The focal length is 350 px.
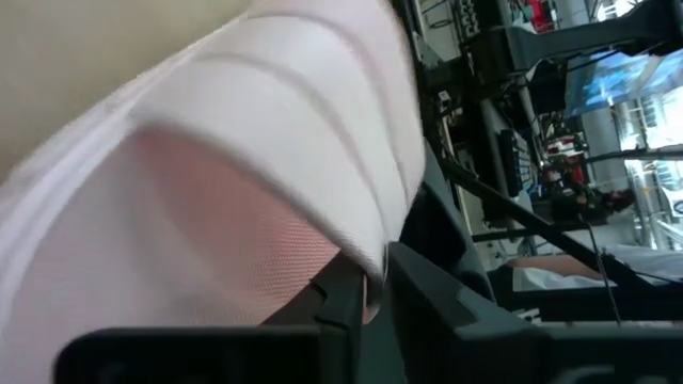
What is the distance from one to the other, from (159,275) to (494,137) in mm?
772

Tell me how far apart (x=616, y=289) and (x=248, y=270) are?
50.3cm

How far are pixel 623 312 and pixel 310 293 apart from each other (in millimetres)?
542

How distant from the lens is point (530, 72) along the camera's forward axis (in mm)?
510

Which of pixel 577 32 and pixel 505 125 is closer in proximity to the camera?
pixel 577 32

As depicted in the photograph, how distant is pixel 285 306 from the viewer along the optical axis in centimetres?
6.5

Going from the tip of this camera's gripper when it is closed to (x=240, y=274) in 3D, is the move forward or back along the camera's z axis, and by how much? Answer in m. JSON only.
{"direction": "forward", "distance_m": 0.036}

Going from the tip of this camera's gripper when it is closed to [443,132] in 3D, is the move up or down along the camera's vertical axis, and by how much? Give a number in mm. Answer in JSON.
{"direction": "up", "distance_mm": 121}

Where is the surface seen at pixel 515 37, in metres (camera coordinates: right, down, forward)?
(0.238, -0.218, 0.475)

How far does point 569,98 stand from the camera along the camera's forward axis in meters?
0.998

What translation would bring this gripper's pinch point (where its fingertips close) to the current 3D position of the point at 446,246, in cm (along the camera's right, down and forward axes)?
(5.6, 1.5, 11.6)

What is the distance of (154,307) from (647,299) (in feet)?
1.770

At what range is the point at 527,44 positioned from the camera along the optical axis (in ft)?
1.574

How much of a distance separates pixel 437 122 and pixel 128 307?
505 millimetres

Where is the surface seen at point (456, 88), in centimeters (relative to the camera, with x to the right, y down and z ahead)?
(17.5, -16.8, 53.9)

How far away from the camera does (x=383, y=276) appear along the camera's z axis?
0.317 ft

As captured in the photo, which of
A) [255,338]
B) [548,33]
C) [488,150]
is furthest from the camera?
[488,150]

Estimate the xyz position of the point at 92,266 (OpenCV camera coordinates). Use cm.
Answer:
(-9.0, 2.5, 12.2)

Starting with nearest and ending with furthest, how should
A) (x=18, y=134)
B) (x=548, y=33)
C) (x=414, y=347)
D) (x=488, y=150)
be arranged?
(x=414, y=347) < (x=18, y=134) < (x=548, y=33) < (x=488, y=150)

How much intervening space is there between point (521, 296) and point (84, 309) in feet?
1.774

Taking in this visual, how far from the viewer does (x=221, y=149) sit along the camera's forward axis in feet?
0.296

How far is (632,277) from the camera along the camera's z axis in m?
0.429

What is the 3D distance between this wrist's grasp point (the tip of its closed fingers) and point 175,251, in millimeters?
86

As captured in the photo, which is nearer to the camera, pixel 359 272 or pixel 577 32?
pixel 359 272

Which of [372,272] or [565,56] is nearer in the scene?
[372,272]

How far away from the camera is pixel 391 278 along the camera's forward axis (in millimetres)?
97

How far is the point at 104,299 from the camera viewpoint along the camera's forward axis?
0.406 ft
